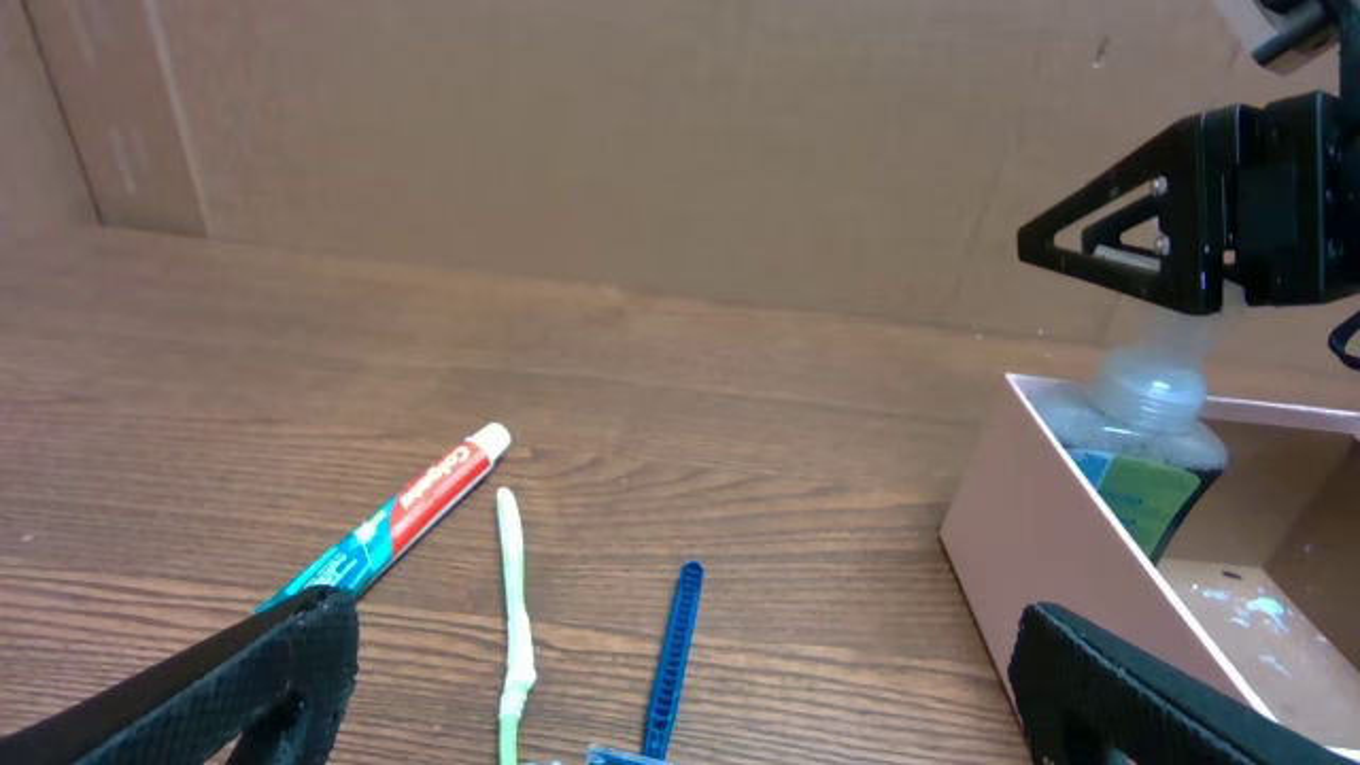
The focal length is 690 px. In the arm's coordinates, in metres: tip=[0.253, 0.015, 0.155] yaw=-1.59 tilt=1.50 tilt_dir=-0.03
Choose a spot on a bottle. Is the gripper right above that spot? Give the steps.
Bottle: pixel (1148, 428)
Going straight down, the gripper lands: below the image
Gap right in the image ≈ 0.201 m
Gap up in the image ≈ 0.169 m
Image right, in the arm's axes = (cos(yaw), sin(yaw)) = (cos(-1.59), sin(-1.59)) = (-0.019, -1.000)
Image up, in the arm's axes = (-sin(yaw), cos(yaw)) = (1.000, -0.019)
Move = gap right · image right + gap up · image up = 0.201 · (-0.019, -1.000) + 0.169 · (1.000, -0.019) = (0.165, -0.204) m
Target = tip + move = (0.253, 0.015) + (0.165, -0.204) = (0.418, -0.189) m
Distance to move = √(0.165² + (-0.204)²) = 0.262 m
Lined up (within 0.02 m)? 0.262 ≥ 0.02, so no
